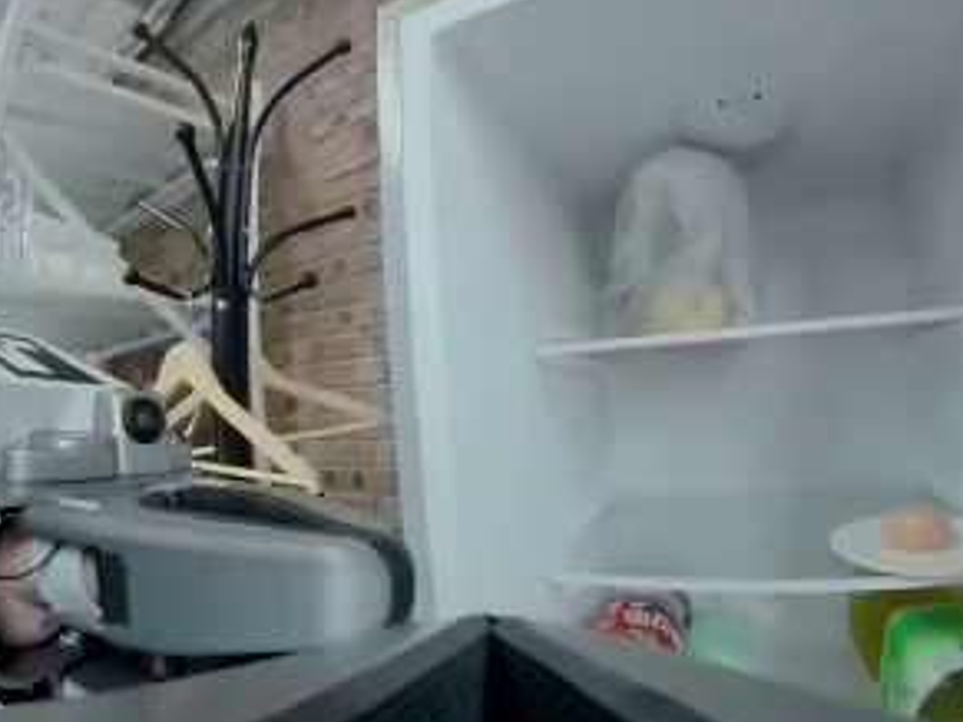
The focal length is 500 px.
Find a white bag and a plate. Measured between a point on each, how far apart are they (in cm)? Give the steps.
White bag: pixel (683, 230), depth ≈ 46.0 cm
Plate: pixel (858, 541), depth ≈ 37.5 cm
Difference in the image plane ≈ 31.9 cm
Depth difference = 46.0 - 37.5 = 8.5 cm
Total distance = √(difference in the image plane² + depth difference²) = √(31.9² + 8.5²) = 33.0 cm
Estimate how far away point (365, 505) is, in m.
1.06
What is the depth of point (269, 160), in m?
1.15
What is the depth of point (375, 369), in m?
1.04
